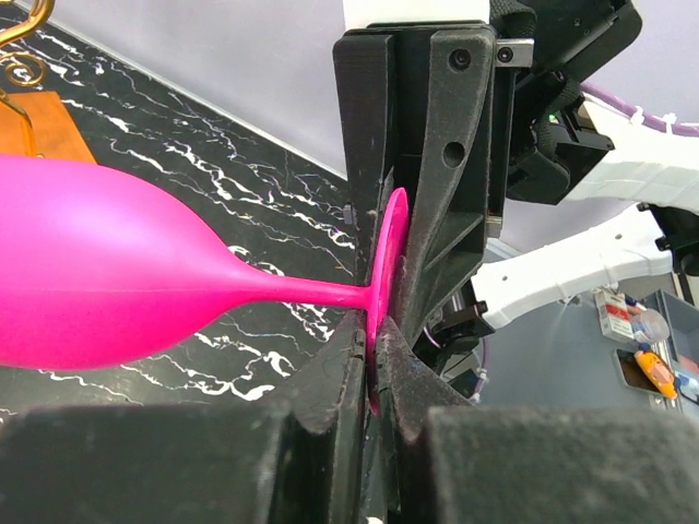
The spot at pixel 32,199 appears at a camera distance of 0.152 m.
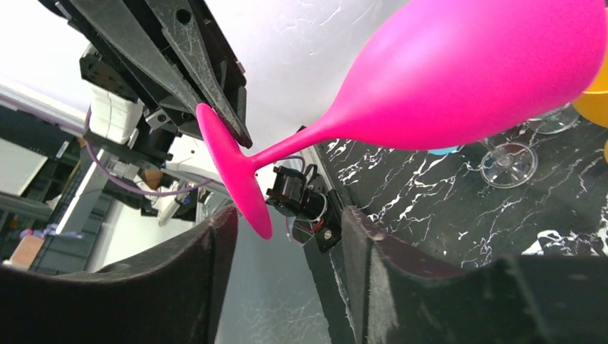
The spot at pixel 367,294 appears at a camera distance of 0.094 m.
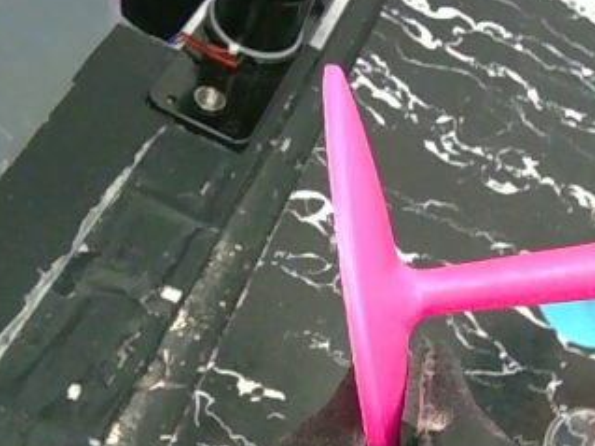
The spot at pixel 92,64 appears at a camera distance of 0.551 m.
